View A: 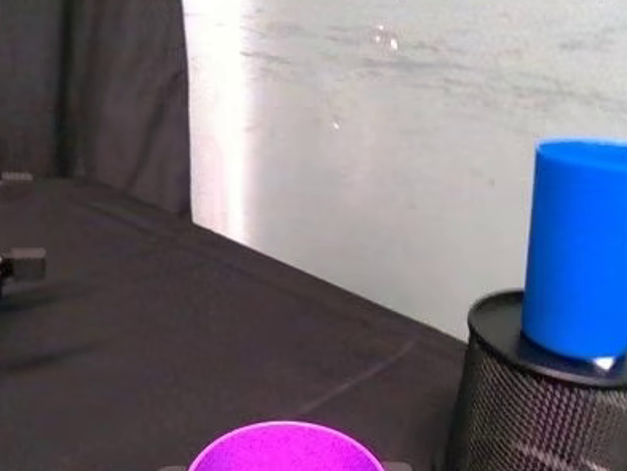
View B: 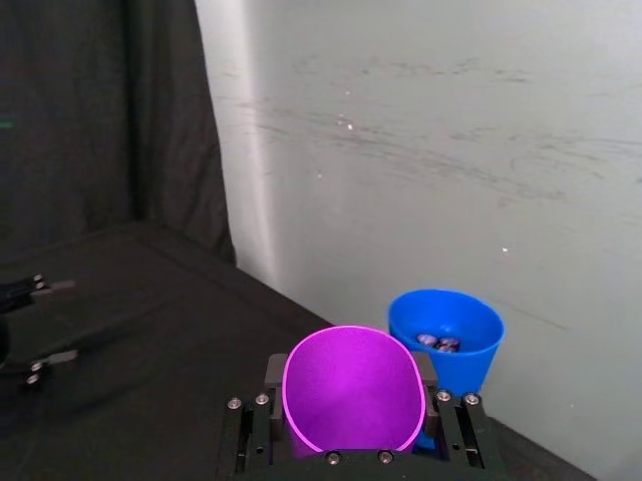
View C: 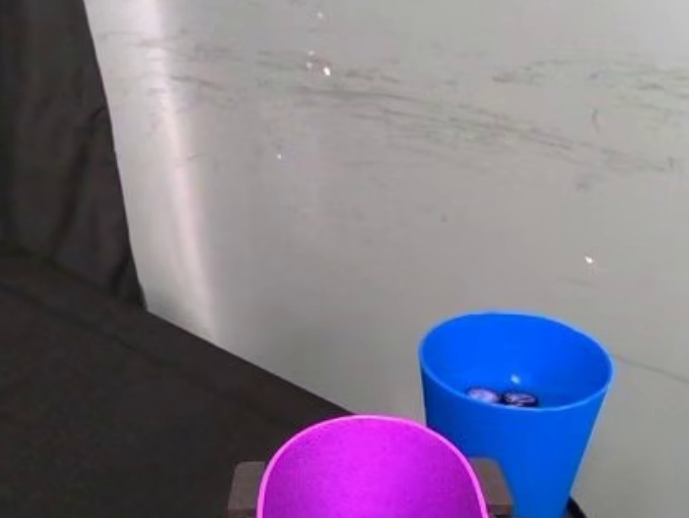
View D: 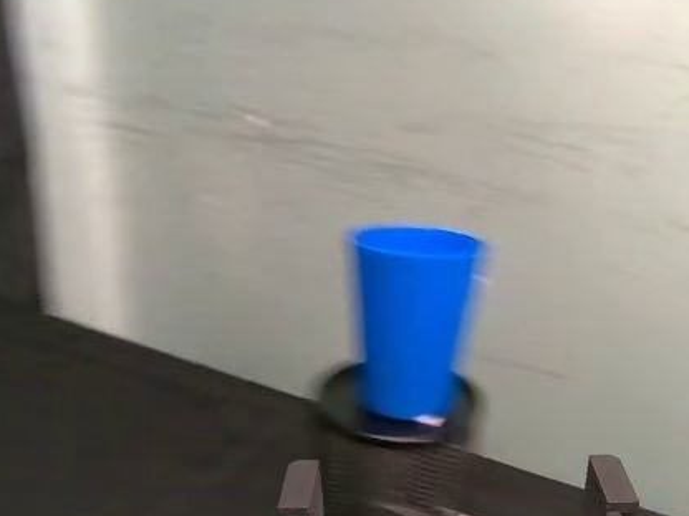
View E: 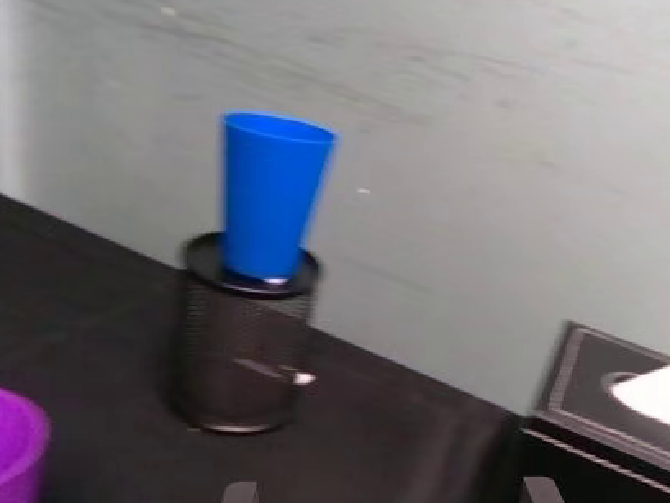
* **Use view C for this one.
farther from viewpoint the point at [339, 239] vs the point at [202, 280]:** the point at [202, 280]
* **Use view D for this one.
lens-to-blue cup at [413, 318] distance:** 283 mm
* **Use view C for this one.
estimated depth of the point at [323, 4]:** 711 mm
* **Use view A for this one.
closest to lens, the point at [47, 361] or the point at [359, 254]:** the point at [47, 361]
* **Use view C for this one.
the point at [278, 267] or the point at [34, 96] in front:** the point at [34, 96]
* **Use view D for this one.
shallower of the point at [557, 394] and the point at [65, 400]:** the point at [65, 400]
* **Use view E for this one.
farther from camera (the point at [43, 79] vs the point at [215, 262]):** the point at [43, 79]
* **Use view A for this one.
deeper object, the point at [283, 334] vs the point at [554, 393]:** the point at [283, 334]
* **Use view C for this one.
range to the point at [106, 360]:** 541 mm
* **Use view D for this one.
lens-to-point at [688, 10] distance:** 544 mm
